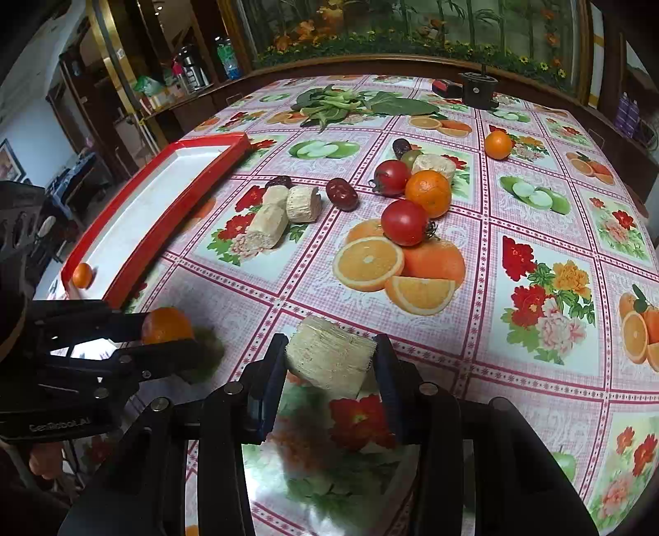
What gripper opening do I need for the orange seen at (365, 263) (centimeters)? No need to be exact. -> 5 centimeters.
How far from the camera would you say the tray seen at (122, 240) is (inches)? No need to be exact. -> 10 inches.
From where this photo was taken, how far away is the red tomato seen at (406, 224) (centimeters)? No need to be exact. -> 15 centimeters.
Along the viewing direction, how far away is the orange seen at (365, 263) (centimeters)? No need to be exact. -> 17 centimeters.
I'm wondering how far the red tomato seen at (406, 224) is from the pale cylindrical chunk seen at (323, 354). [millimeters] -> 98 millimeters.
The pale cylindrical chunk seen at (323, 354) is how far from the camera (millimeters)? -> 103 millimeters.
